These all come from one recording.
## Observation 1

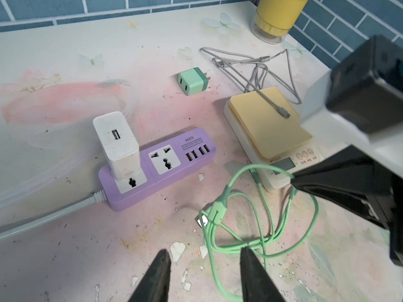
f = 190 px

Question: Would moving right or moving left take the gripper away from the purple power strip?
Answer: right

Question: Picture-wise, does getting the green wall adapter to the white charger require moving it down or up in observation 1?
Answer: down

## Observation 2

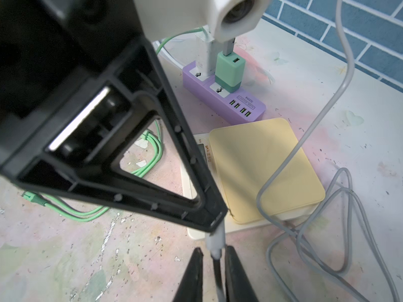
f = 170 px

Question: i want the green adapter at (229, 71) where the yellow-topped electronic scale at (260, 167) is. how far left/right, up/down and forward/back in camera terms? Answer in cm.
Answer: right by 3.4 cm, then down by 13.5 cm, then back by 4.3 cm

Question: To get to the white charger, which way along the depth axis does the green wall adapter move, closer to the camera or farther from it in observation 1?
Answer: closer

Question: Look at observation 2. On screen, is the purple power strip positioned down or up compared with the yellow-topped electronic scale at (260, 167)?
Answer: up

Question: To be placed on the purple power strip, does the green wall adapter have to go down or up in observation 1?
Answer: down

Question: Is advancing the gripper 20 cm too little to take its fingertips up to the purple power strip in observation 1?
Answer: nope

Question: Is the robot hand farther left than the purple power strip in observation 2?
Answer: yep

